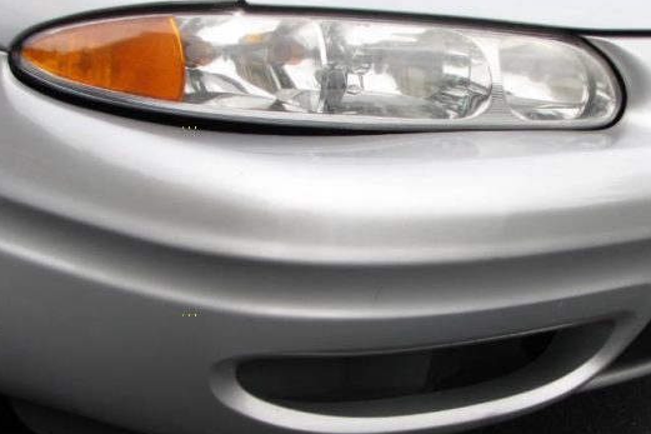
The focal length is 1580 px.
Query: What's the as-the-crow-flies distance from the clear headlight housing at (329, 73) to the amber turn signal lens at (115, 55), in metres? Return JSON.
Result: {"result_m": 0.18}
